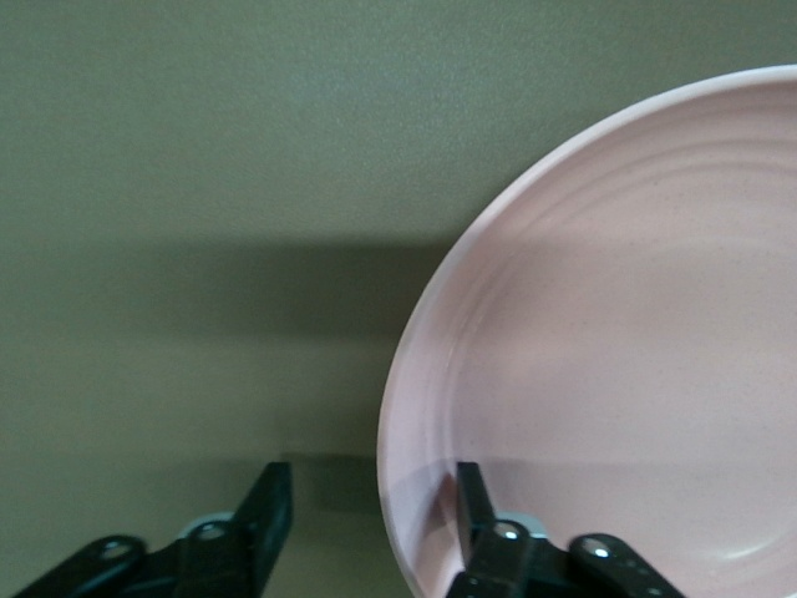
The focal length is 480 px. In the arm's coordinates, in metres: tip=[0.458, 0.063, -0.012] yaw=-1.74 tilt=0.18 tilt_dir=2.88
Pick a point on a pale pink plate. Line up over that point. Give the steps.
Pale pink plate: pixel (599, 345)
Spot straight below the gripper: (372, 487)
Error right in the image ≈ 0.071 m
Error up in the image ≈ 0.052 m
Image right, in the arm's axes = (cos(yaw), sin(yaw)) = (cos(-1.74), sin(-1.74)) = (-0.168, -0.986)
Image up, in the arm's axes = (-sin(yaw), cos(yaw)) = (0.986, -0.168)
Move = error right × image right + error up × image up = 0.071 × (-0.168, -0.986) + 0.052 × (0.986, -0.168) = (0.039, -0.079) m
Goal = tip + move = (0.458, 0.063) + (0.039, -0.079) = (0.497, -0.016) m
Distance to move = √(0.039² + (-0.079)²) = 0.088 m
Lined up before the move (within 0.02 m)? 0.088 ≥ 0.02, so no
